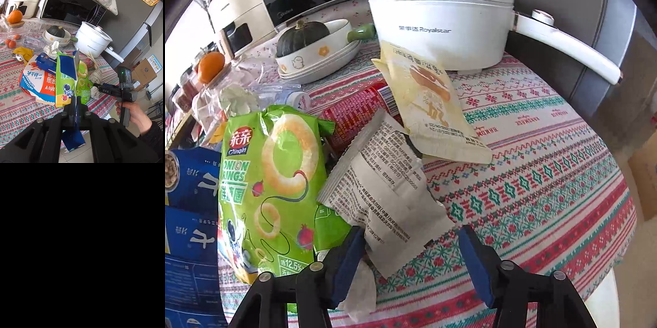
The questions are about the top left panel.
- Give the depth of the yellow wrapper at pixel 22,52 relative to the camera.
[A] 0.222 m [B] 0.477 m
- [A] 0.222 m
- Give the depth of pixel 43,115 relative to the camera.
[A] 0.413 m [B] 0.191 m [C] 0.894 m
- [B] 0.191 m
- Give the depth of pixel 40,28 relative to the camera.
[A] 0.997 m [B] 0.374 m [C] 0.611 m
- [B] 0.374 m
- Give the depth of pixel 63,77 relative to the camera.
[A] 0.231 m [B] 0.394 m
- [A] 0.231 m
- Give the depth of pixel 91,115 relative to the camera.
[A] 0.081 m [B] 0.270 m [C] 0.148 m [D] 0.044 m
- [A] 0.081 m
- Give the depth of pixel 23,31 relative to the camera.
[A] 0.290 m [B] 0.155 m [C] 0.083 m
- [A] 0.290 m
